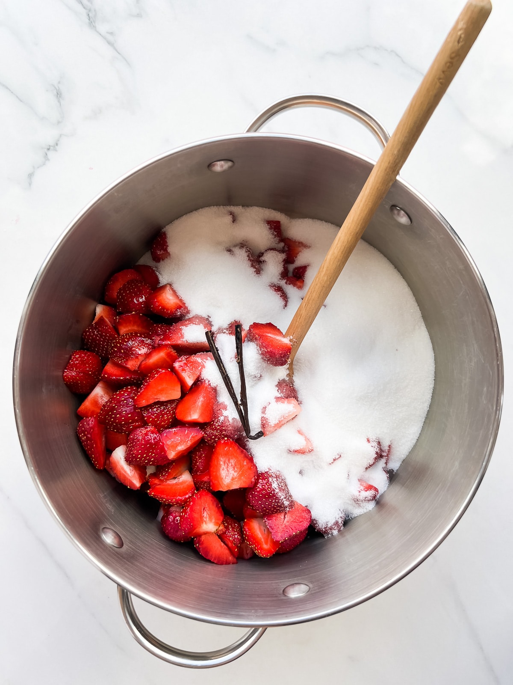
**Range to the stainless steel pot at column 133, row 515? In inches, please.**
Estimated at 15.9 inches.

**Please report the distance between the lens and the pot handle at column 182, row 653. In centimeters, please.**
About 39.6 centimeters from the camera.

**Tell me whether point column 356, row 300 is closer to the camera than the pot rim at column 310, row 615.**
Nope

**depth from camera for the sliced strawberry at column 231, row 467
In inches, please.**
The camera is 15.3 inches from the sliced strawberry at column 231, row 467.

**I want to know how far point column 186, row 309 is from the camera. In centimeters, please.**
The depth is 42.1 centimeters.

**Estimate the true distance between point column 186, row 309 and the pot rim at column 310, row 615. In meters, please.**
Around 0.193 meters.

